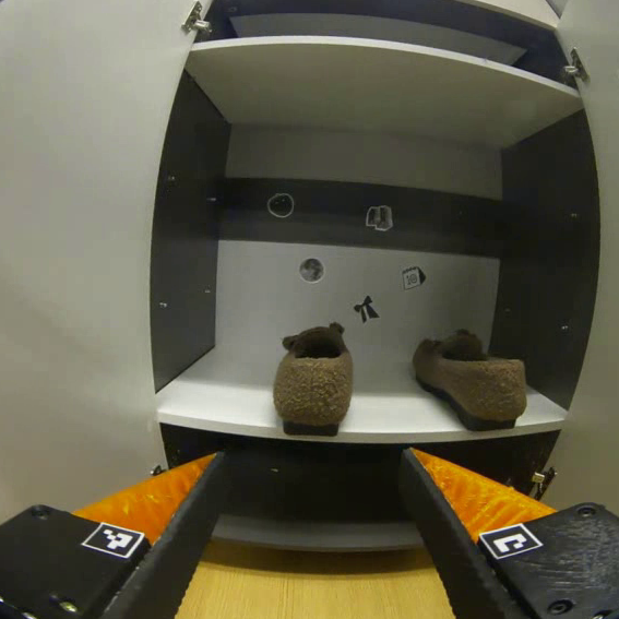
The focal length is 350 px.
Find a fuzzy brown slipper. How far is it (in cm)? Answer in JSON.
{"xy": [316, 365], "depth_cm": 33.2}
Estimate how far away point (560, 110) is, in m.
0.336
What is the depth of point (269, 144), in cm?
53.6
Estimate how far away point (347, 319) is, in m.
0.585
